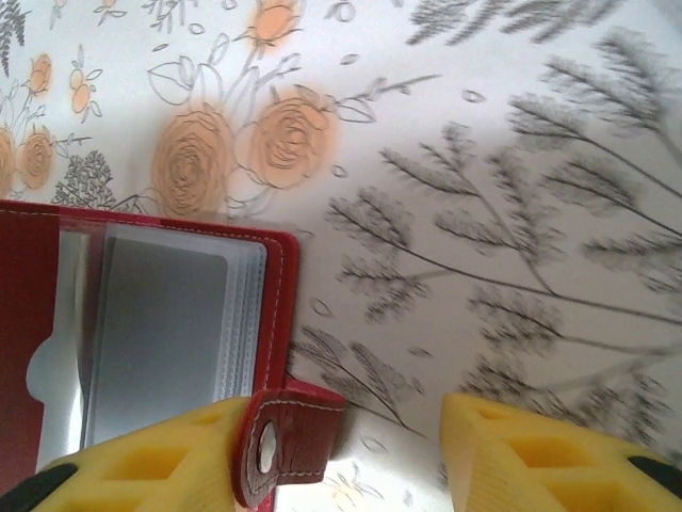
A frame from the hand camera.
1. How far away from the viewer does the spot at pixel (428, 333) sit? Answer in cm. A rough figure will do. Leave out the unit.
10
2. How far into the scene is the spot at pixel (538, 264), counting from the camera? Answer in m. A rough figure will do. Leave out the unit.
0.09
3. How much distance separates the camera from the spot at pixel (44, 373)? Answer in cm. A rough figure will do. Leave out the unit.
13
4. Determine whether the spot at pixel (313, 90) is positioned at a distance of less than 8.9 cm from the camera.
No
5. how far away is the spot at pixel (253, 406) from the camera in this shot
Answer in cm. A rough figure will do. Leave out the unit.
8
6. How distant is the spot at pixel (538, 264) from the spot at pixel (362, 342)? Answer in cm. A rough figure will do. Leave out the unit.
5
